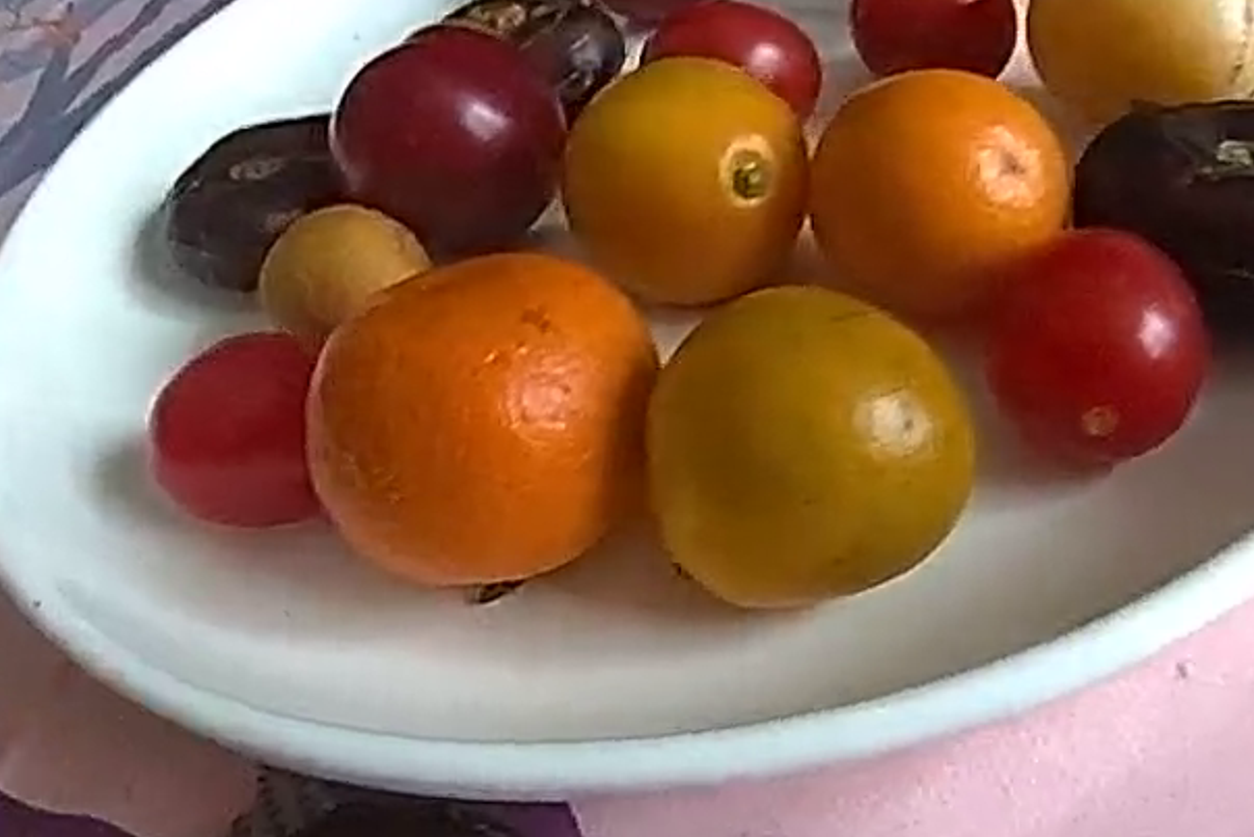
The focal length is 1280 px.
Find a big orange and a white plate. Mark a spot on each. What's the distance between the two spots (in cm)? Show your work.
Big orange: at (472, 414), depth ≈ 14.5 cm
White plate: at (611, 676), depth ≈ 15.5 cm
Gap across the image ≈ 3.5 cm
Depth gap = 15.5 - 14.5 = 1.0 cm
Total distance = sqrt(gap across the image^2 + depth gap^2) = sqrt(3.5^2 + 1.0^2) = 3.6 cm
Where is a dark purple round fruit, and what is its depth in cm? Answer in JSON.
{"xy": [449, 131], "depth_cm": 19.9}
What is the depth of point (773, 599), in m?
0.146
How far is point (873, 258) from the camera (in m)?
0.165
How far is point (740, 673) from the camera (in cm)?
14.9
